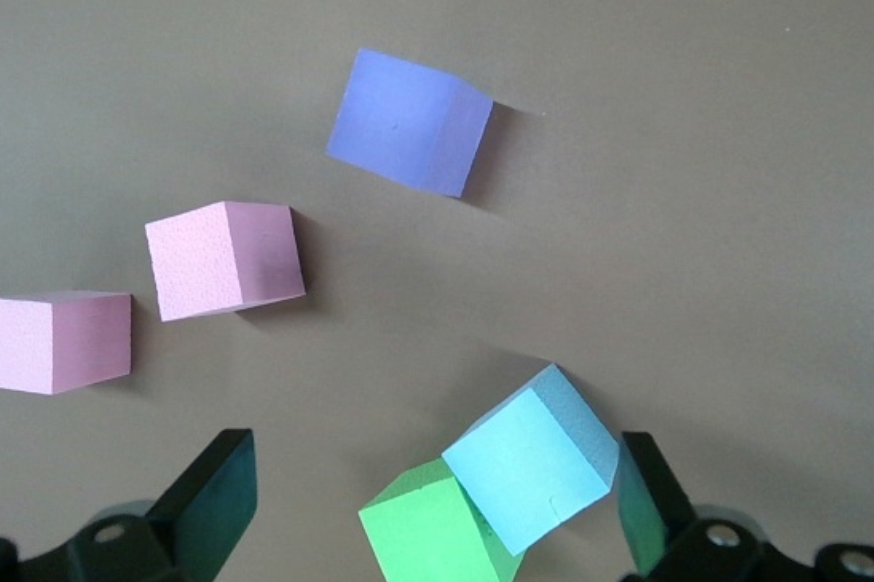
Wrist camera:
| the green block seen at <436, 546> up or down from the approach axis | Down. |
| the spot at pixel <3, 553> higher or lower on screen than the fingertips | Lower. |
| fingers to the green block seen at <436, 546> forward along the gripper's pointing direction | 13.7 cm. |
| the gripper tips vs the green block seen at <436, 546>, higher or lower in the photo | Higher. |
